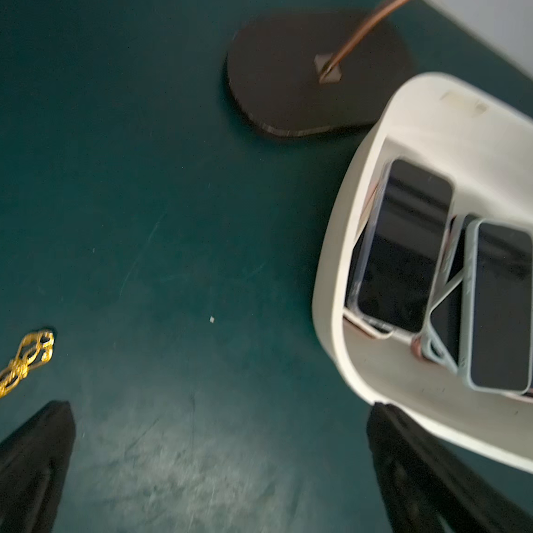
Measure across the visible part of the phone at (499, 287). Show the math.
True size ≈ 15.9 cm
Edge pixels: (493, 391), (503, 222)
Apparent size = √((503 − 493)² + (391 − 222)²) = 169 px
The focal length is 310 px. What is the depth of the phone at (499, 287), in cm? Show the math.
Depth = focal length × true size / apparent size = 310 × 15.9 / 169 = 29.2 cm
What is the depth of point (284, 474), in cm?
28.9
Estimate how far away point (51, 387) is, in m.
0.257
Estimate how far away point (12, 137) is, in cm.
27.0
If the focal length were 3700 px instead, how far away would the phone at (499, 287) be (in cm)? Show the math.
Depth = focal length × true size / apparent size = 3700 × 15.9 / 169 = 348.1 cm
